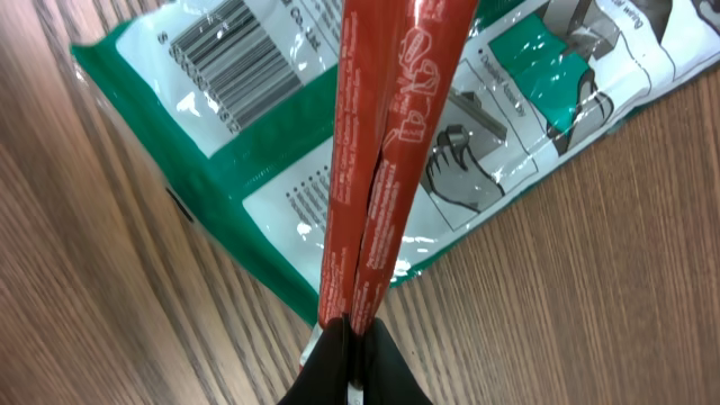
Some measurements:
> Say the depth of point (x=99, y=325).
A: 161 mm
B: 343 mm
C: 731 mm
A
> What's the distance from my viewpoint to point (x=262, y=248)?
A: 312 mm
B: 152 mm
B
> Please report the distance between the lens and point (x=113, y=98).
A: 139 mm
B: 295 mm
A
> how far away is point (x=145, y=217) from the camera in this shot
A: 151 mm
B: 280 mm
A
> Tell me how far into the scene point (x=692, y=50) sits, measured from the camera.
A: 242 mm
B: 137 mm
B
> Is distance camera to point (x=178, y=236) smaller than 300 mm?
A: No
B: Yes
B
